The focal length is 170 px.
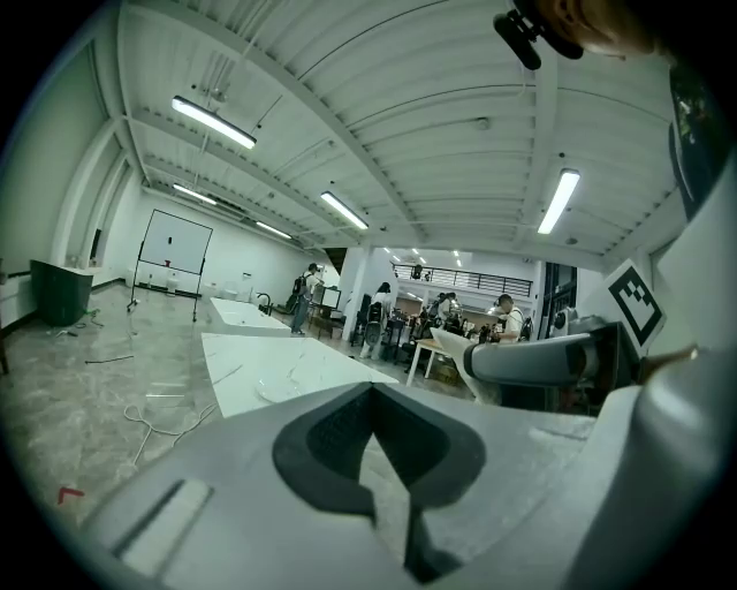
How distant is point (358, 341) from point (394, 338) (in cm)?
91.8

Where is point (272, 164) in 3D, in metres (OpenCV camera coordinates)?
(-1.617, -2.173, 2.243)

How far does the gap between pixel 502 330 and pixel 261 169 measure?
15.224ft

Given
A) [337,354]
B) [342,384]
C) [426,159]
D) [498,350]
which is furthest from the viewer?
[426,159]

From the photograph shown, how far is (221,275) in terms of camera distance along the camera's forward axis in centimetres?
393.2

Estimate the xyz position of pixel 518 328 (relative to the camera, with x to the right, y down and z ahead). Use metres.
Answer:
(1.937, 0.440, 1.838)

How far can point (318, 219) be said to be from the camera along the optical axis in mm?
4238

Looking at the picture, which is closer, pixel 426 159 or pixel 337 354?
pixel 337 354

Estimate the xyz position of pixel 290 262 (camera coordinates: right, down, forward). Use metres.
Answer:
(-2.533, -1.060, 5.208)

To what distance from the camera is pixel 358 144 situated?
1.656 meters

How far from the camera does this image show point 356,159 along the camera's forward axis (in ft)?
5.695

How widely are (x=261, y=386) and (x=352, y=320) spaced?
12.887 feet

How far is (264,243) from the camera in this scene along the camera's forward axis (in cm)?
462.3

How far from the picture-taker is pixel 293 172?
95.41 inches

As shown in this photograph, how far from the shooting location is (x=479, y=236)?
3.096m

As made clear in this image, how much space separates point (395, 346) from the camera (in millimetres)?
3754

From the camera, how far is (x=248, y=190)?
3.182m

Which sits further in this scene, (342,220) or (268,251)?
(268,251)

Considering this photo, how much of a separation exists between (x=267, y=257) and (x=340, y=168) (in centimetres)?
374.2

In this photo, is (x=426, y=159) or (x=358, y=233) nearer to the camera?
(x=426, y=159)

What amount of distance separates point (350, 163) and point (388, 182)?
606 mm

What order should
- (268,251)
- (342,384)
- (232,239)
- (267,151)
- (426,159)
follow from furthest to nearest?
(268,251)
(232,239)
(267,151)
(426,159)
(342,384)

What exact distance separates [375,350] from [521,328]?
2.567m
